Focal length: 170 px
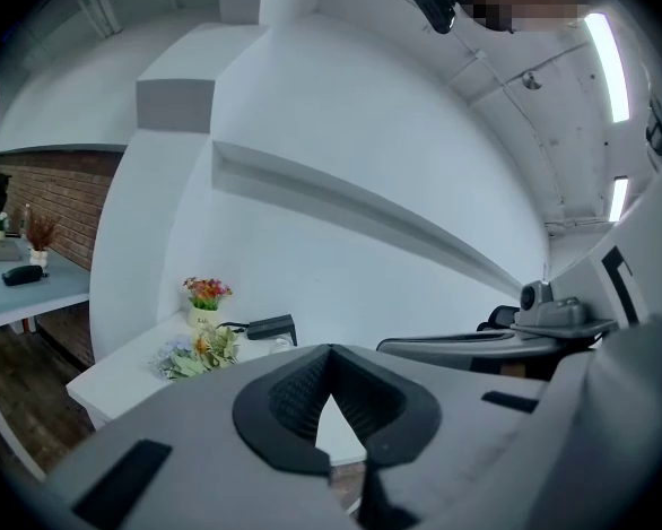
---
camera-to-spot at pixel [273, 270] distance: 74.2 cm
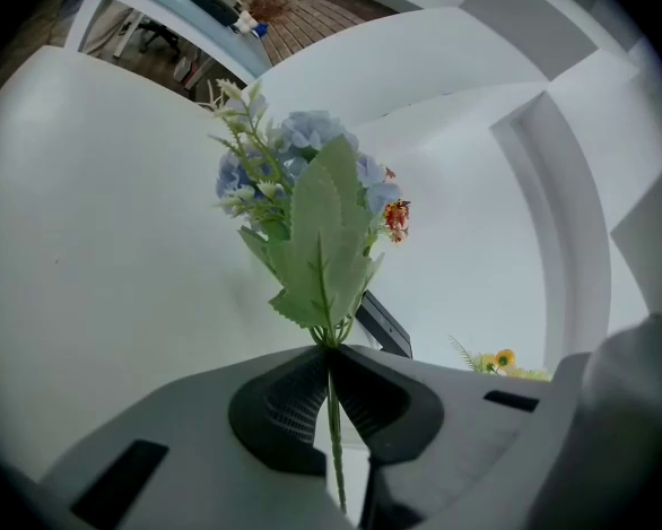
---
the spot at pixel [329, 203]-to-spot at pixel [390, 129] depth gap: 21.6 cm
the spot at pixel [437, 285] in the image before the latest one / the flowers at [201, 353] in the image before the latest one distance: 129.5 cm
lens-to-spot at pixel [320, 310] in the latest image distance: 9.4 cm
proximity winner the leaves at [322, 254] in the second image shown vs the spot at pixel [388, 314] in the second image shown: The leaves at [322, 254] in the second image shown
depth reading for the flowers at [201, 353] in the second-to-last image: 34.6 cm
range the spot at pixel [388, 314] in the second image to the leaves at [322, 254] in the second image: 41.9 cm
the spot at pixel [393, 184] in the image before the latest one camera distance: 74.6 cm
